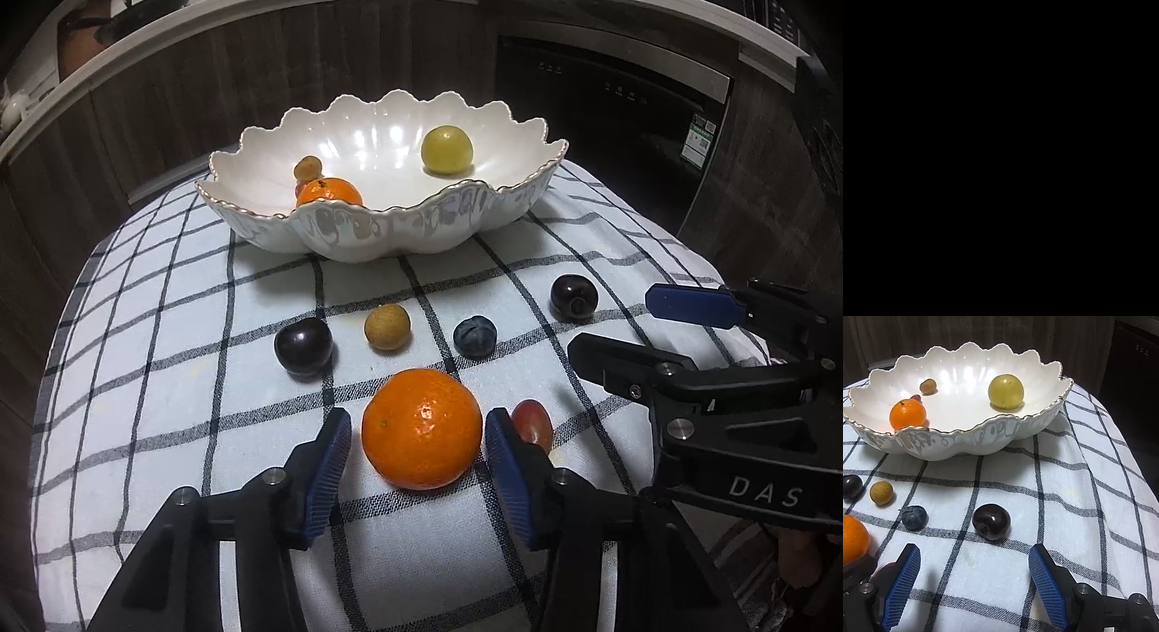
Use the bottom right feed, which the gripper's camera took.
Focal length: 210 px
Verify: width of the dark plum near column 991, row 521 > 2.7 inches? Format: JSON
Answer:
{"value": false}
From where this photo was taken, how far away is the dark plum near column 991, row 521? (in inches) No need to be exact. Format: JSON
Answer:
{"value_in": 6}
